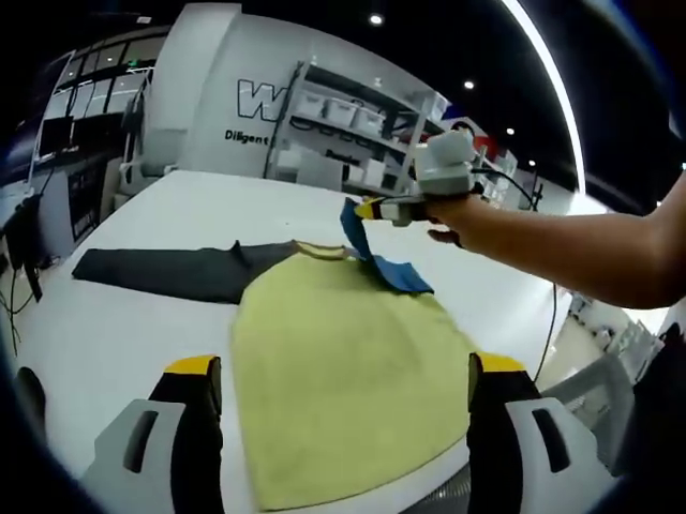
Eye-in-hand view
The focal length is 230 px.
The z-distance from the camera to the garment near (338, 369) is 0.7 feet.
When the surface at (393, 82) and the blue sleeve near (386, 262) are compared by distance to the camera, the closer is the blue sleeve near (386, 262).
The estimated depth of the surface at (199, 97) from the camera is 4.8 feet.
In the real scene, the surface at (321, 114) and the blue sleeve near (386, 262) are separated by 6.9 feet, point to point.
